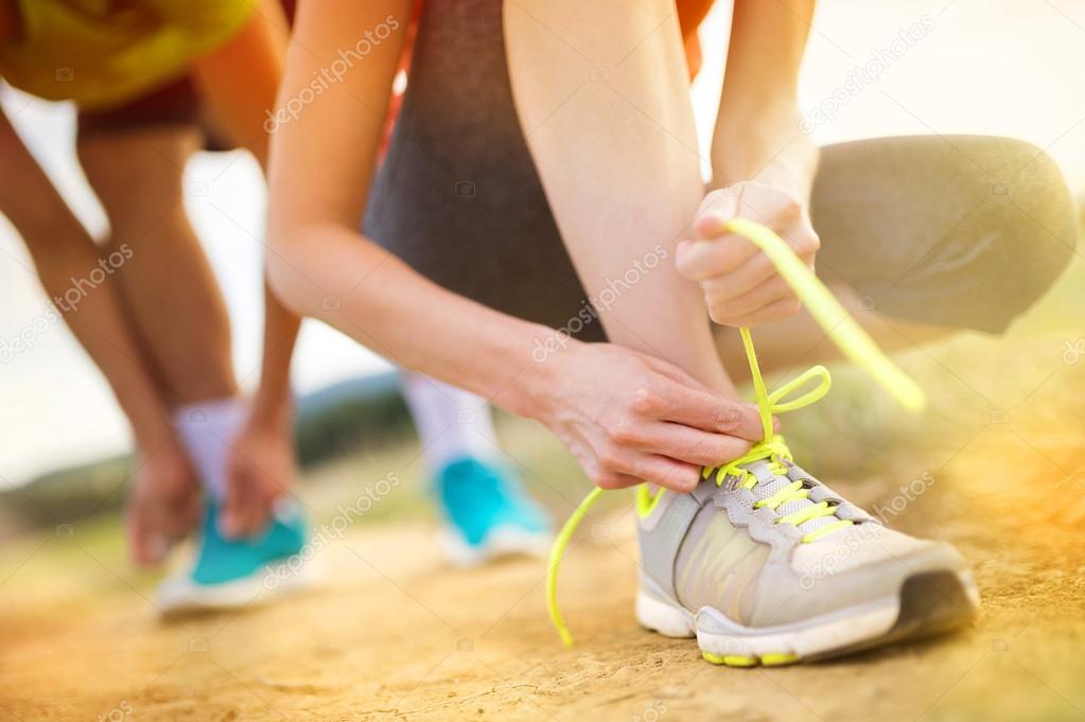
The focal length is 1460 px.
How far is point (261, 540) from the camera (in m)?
1.65
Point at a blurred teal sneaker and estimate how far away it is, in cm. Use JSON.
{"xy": [242, 566], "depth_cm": 162.3}
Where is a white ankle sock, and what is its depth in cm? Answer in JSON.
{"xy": [210, 438], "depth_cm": 162.5}
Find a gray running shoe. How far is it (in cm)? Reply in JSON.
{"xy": [787, 567], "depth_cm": 93.9}
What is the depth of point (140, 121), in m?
1.68
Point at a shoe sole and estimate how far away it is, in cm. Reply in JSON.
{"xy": [826, 630], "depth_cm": 91.2}
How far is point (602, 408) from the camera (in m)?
0.99
